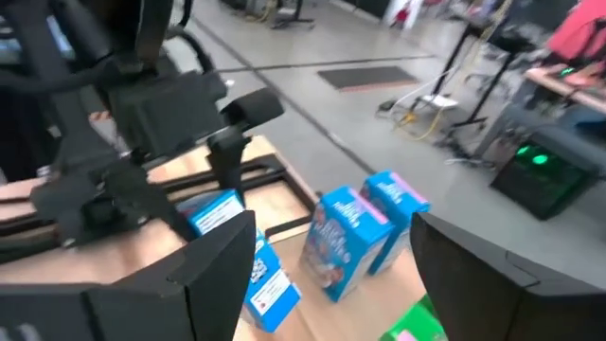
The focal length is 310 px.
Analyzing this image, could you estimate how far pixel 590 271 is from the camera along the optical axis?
6.575ft

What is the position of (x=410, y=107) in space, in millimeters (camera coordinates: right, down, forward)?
(1134, -725, 3343)

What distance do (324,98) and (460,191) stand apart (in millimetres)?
1523

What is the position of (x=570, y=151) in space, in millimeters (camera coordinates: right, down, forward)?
(1856, -159, 2125)

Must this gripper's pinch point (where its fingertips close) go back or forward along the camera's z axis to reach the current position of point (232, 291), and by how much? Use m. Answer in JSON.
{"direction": "back", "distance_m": 0.029}

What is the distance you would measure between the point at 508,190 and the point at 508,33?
1.338 m

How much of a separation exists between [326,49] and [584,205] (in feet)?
10.944

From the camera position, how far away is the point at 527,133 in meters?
2.390

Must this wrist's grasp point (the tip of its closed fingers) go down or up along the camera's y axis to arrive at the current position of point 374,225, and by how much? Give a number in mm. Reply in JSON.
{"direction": "down", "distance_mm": 35}

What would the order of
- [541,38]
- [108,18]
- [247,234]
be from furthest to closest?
[541,38], [108,18], [247,234]

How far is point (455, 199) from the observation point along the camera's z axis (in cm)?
228.7

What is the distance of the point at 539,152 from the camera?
226.2cm

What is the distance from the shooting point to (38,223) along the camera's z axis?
0.493m

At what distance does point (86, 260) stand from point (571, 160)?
2767mm

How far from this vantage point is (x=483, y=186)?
250.8 centimetres

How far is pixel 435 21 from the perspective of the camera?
661.9 cm

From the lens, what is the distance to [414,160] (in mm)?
2561

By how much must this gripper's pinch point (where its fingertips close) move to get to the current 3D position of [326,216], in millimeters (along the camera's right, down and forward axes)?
(10, 28, 222)

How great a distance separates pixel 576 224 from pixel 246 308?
306.5 cm

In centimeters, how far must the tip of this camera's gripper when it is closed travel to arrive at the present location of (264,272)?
16.9

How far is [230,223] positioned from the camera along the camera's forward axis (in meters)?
0.093

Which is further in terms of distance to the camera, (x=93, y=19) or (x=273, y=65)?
(x=273, y=65)

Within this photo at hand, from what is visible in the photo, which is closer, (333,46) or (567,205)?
(567,205)

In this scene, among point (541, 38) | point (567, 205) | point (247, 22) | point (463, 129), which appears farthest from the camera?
point (247, 22)

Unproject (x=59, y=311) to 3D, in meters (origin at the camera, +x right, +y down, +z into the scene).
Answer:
(-0.027, 0.015, 0.033)

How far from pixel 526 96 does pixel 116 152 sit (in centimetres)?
295.9
